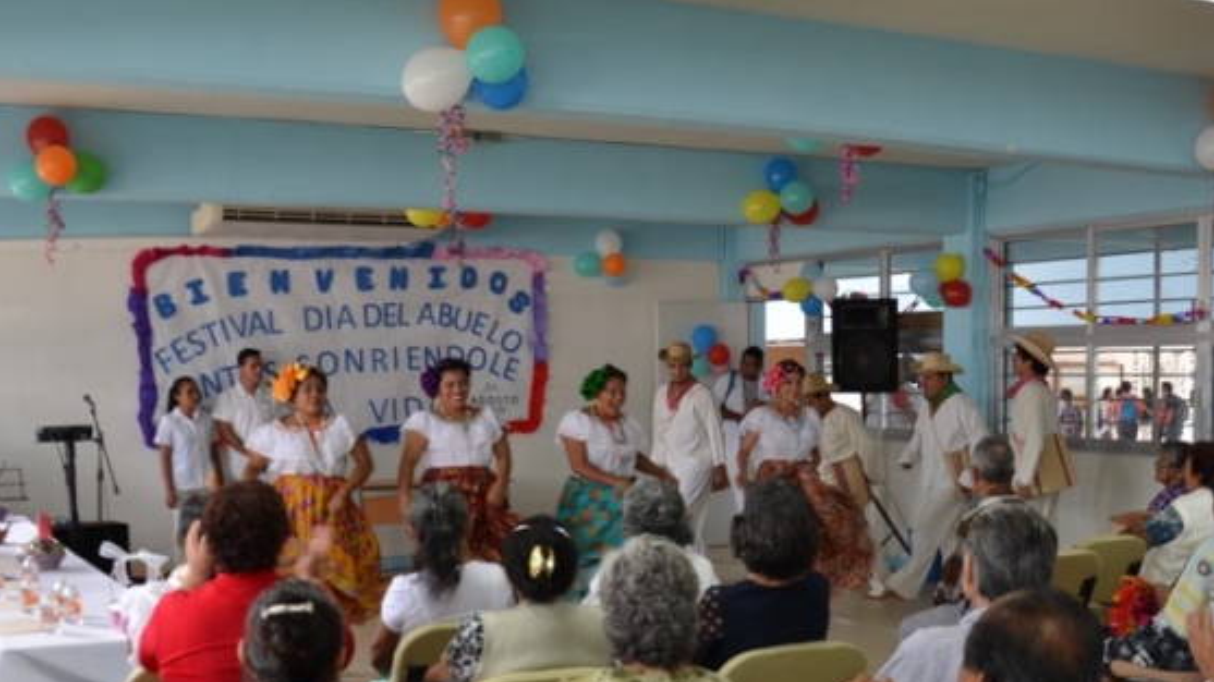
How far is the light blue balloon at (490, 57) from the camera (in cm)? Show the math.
Endpoints: (464, 53), (525, 53)
Physical span: about 19.8 cm
Apparent span = 525 - 464 = 61 px
Focal length: about 1460 px
Depth = focal length * physical span / apparent span = 1460 * 19.8 / 61 = 473.9 cm
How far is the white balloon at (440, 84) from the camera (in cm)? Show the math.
Endpoints: (400, 80), (472, 80)
Physical span: about 23.3 cm
Apparent span = 472 - 400 = 72 px
Depth = focal length * physical span / apparent span = 1460 * 23.3 / 72 = 472.5 cm
